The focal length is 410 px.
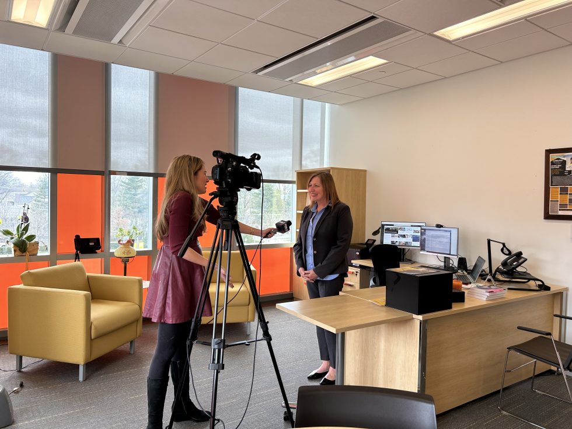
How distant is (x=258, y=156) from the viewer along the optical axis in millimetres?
2037

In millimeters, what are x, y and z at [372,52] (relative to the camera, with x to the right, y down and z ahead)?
(768, -1448, 3678)

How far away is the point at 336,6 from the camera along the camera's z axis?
2.80 metres

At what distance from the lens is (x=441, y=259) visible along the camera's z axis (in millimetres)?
4469

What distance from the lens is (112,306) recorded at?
367 cm

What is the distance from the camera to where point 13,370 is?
3.38 metres

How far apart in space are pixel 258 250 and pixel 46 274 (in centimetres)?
260

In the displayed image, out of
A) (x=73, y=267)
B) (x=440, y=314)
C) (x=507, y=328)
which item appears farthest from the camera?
(x=73, y=267)

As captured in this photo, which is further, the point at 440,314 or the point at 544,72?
the point at 544,72

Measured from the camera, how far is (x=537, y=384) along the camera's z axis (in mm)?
3287

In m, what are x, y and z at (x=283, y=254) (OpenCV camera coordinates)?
(-0.03, 0.58, 6.01)

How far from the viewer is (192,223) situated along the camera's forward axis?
218 cm

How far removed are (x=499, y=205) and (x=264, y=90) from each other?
9.73ft

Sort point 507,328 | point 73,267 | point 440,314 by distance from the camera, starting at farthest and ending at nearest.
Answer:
1. point 73,267
2. point 507,328
3. point 440,314

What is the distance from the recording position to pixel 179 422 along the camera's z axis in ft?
8.57

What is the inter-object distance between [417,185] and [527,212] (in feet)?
4.17

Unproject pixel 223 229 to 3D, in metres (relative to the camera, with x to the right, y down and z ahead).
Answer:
(-0.30, 0.07, 1.96)

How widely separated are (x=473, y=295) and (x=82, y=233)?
3.92 m

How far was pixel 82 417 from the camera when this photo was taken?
2.65 meters

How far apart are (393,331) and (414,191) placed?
250cm

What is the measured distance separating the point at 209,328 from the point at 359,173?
2.70 metres

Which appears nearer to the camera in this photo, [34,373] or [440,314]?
[440,314]

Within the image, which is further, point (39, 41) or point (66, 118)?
point (66, 118)
